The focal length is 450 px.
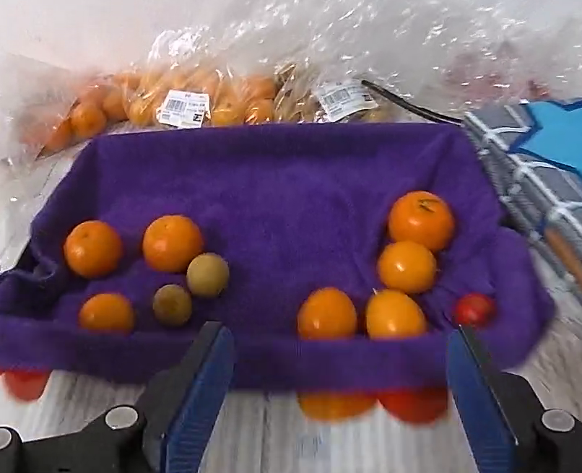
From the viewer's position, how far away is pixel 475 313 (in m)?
0.230

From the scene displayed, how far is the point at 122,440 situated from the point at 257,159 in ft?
1.024

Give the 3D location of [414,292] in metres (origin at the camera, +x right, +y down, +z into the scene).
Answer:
(0.073, 0.034, 0.255)

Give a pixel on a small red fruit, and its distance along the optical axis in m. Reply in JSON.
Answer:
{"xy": [473, 307], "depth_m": 0.232}

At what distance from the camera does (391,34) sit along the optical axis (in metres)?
0.407

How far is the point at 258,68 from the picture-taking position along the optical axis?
423mm

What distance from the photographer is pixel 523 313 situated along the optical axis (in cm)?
21.3

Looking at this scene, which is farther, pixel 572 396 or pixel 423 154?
pixel 423 154

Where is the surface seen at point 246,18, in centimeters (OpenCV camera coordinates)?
(-5.1, -22.8, 42.7)

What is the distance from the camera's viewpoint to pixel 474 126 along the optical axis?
1.050 feet

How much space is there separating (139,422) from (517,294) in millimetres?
214

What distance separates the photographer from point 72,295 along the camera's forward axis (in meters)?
0.288

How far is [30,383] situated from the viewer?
9.55 inches

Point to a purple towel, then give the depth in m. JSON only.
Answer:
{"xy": [274, 176], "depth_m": 0.362}

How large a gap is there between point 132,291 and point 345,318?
147 millimetres

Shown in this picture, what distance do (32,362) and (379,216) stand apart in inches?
10.13

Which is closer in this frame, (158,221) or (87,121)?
(158,221)

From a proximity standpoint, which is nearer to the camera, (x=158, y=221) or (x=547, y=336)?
(x=547, y=336)

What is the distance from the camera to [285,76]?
16.48 inches
